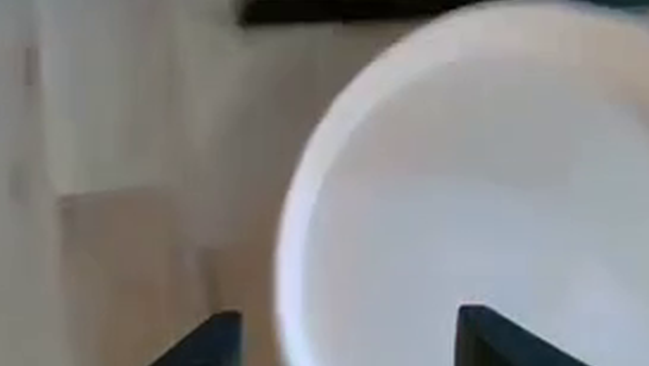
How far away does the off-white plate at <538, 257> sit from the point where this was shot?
In camera coordinates, the off-white plate at <538, 257> has a depth of 11.0 in.
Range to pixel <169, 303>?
The estimated depth of pixel <169, 303> from the camera is 9.7 in.
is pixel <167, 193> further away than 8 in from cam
yes
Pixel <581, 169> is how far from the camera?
From the lens, pixel <581, 169> is about 11.3 in away.
